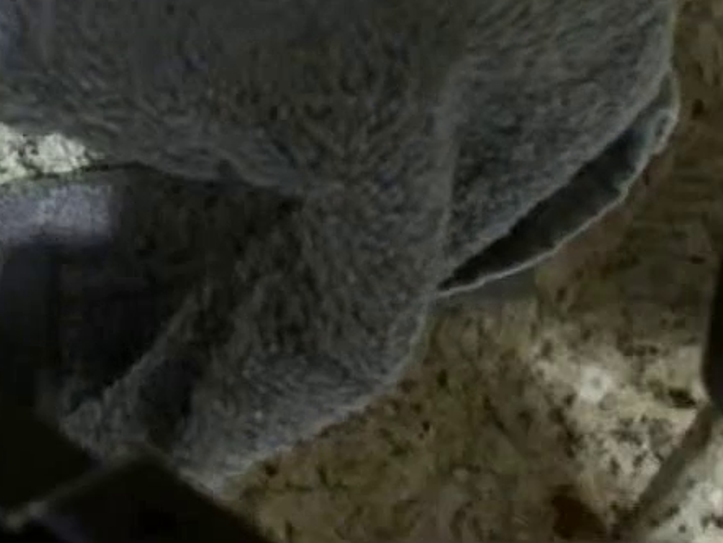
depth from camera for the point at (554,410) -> 46.3 cm
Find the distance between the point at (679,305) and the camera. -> 46.0 cm
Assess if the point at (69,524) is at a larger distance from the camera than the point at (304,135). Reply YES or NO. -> NO
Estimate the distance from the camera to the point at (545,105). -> 19.9 cm
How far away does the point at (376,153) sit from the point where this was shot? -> 18.1 cm
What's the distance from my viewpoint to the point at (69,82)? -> 19.8 cm
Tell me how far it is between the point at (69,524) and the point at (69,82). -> 12.1 cm
